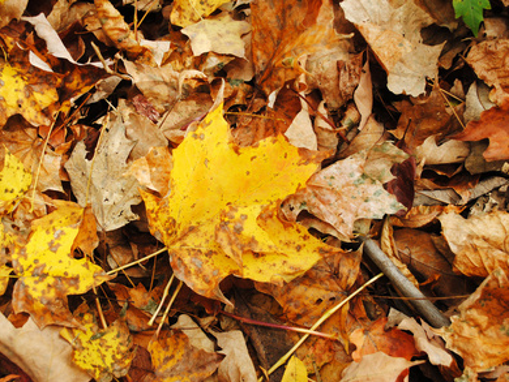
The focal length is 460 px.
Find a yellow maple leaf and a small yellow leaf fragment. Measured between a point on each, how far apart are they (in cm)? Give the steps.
Yellow maple leaf: pixel (231, 209), depth ≈ 30.9 cm
Small yellow leaf fragment: pixel (52, 267), depth ≈ 31.1 cm
Gap across the image ≈ 12.6 cm
Depth gap = 31.1 - 30.9 = 0.2 cm
Distance = sqrt(gap across the image^2 + depth gap^2) = sqrt(12.6^2 + 0.2^2) = 12.6 cm
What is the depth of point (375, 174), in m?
0.348
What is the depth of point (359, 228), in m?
0.349
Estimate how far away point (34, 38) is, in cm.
38.4
